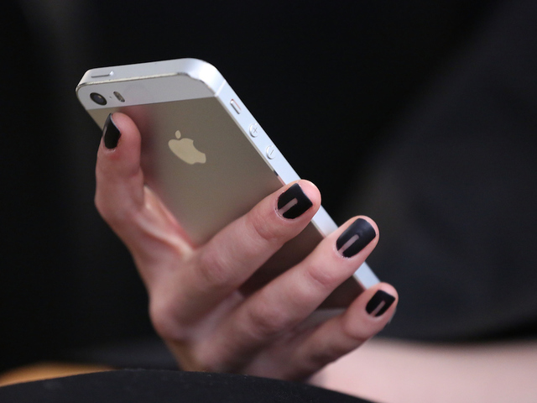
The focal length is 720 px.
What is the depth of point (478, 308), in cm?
34.2
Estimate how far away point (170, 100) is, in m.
0.233
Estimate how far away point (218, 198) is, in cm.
27.0
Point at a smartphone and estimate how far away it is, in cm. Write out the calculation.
Pixel: (207, 154)
Endpoints: (114, 66), (353, 298)
Apparent size = √((353 − 114)² + (298 − 66)²) = 333 px
Actual size ≈ 11.5 cm
Distance = focal length × actual size ÷ apparent size = 720 × 11.5 ÷ 333 = 24.9 cm
